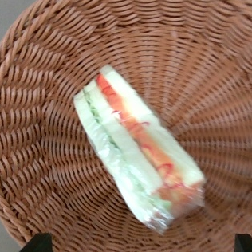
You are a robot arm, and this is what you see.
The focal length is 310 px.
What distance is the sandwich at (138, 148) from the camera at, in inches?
8.4 inches.
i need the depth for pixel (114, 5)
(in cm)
26.7 centimeters.
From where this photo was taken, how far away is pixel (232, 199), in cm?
29.4 centimeters.
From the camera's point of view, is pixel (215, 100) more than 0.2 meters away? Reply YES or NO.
YES.
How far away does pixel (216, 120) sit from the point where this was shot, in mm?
288 millimeters.
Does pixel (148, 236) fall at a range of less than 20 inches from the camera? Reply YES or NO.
YES.
